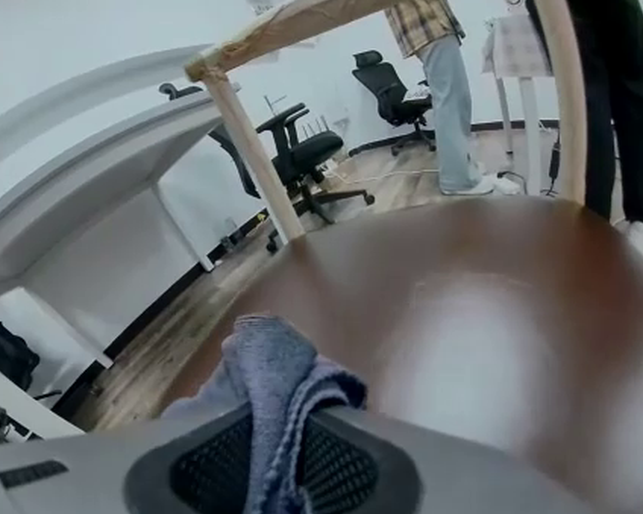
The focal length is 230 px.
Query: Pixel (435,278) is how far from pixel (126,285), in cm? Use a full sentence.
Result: The actual distance between pixel (126,285) and pixel (435,278) is close to 150.8 cm.
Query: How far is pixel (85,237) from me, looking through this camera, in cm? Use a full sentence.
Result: Judging by eye, pixel (85,237) is 85.9 cm from the camera.
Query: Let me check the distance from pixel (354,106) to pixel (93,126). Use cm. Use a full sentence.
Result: The distance separating pixel (354,106) and pixel (93,126) is roughly 259.3 cm.
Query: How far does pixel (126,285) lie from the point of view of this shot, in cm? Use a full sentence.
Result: From the lens, pixel (126,285) is about 104.9 cm away.
